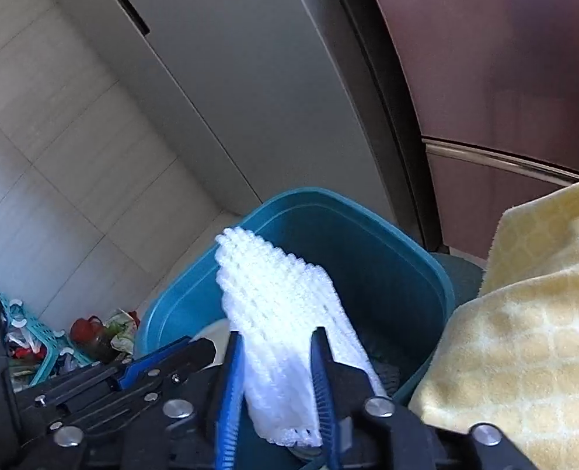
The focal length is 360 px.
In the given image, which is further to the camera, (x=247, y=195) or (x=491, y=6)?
(x=247, y=195)

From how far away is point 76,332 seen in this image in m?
1.179

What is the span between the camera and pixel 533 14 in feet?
0.977

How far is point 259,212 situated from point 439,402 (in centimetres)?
21.5

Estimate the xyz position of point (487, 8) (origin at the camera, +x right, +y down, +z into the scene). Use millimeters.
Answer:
(255, -293, 339)

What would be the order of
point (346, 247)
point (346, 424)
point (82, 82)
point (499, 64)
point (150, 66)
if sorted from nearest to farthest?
point (346, 424), point (346, 247), point (499, 64), point (150, 66), point (82, 82)

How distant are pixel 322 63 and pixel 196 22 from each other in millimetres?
282

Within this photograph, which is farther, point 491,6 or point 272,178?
point 272,178

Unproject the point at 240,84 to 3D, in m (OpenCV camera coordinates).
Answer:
(-0.097, -0.308, 0.684)

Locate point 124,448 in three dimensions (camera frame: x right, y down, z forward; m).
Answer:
(-0.034, 0.044, 0.059)

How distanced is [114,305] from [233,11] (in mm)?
1239

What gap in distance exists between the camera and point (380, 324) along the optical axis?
0.296 meters

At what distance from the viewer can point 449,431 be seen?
0.071 m

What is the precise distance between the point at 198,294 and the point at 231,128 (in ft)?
2.176

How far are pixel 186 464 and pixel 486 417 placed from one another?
8.4 cm

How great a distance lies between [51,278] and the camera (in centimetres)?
112.5

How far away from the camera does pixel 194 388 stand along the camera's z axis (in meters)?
0.087

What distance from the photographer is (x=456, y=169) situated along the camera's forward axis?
0.618 meters

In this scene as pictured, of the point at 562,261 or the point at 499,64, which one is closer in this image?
the point at 562,261

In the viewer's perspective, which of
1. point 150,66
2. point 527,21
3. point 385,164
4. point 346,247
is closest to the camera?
point 346,247

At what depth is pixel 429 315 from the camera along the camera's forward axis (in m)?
0.203

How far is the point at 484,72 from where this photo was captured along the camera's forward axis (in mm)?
424
